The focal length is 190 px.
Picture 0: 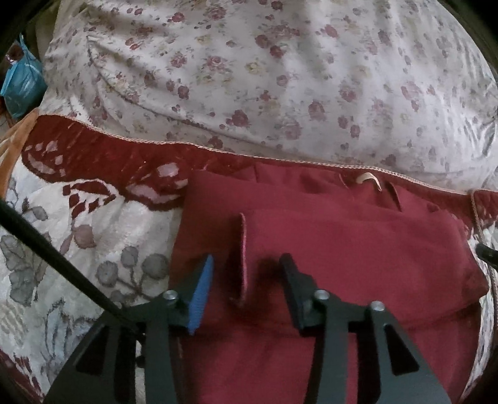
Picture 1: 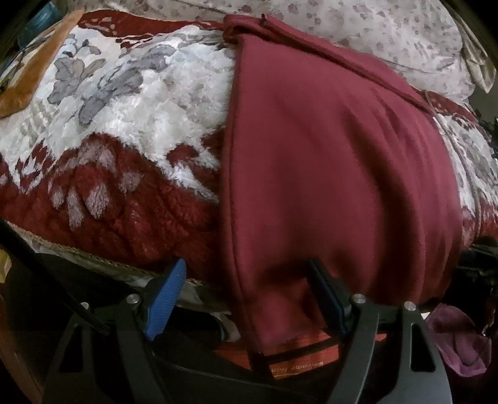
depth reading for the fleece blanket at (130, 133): 5 inches
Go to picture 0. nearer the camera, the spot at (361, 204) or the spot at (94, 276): the spot at (94, 276)
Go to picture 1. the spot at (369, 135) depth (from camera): 5 inches
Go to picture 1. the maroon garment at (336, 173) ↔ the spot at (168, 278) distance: 5 inches
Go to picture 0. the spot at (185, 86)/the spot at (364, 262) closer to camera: the spot at (364, 262)
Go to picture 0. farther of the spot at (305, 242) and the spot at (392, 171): the spot at (392, 171)
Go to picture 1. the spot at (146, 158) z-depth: 5 inches
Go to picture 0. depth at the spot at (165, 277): 5 inches
